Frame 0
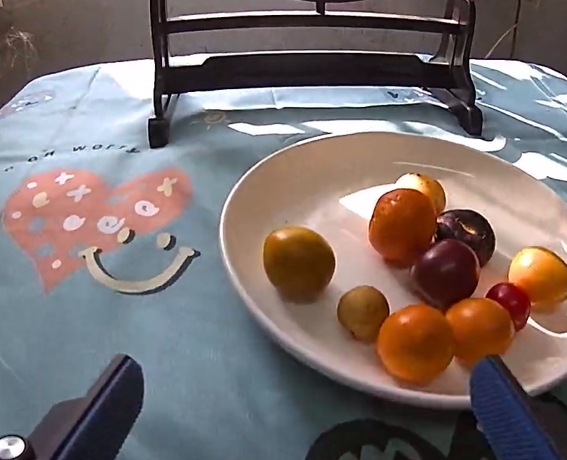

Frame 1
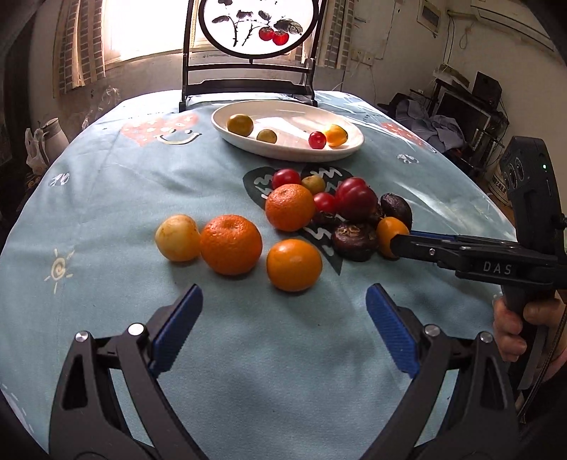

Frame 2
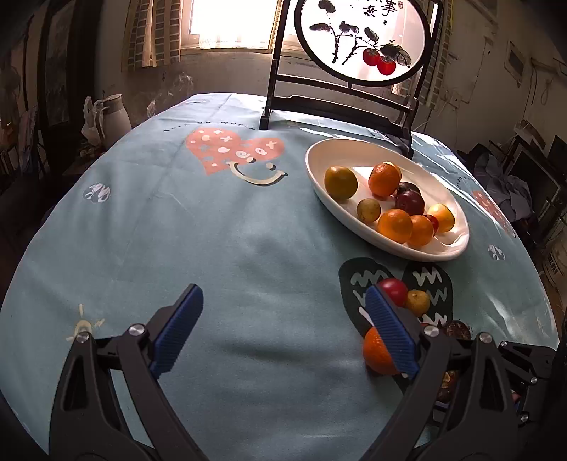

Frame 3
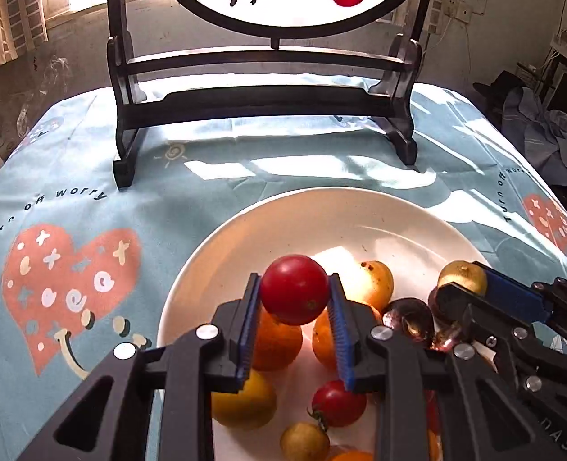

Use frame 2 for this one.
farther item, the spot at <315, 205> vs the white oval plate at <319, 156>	the white oval plate at <319, 156>
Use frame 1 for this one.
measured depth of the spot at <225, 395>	9.6 centimeters
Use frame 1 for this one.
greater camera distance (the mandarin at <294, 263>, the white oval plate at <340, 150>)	the white oval plate
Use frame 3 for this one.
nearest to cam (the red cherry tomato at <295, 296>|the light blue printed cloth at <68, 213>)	the red cherry tomato
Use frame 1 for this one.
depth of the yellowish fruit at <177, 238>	14.2 centimeters
